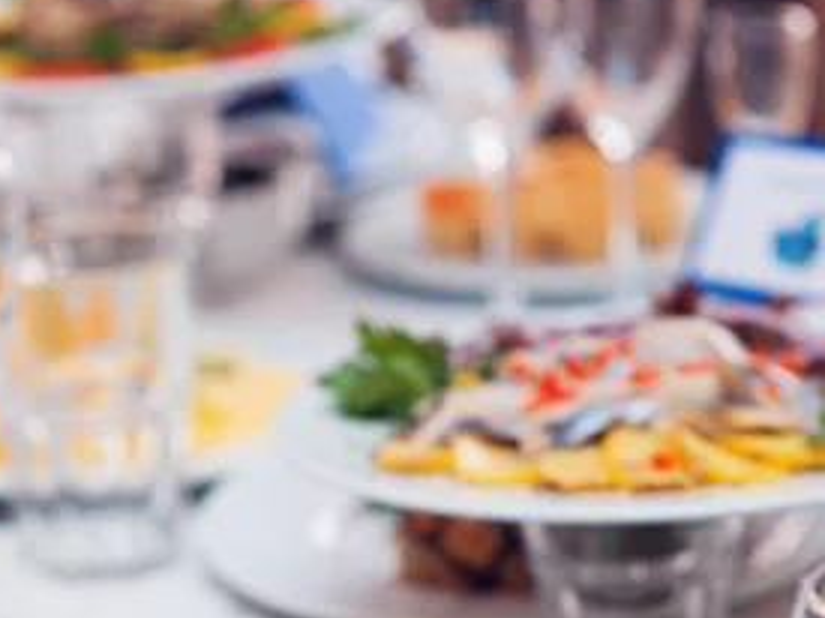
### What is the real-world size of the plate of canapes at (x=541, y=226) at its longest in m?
0.19 metres

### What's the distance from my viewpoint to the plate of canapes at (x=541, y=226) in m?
2.16 metres

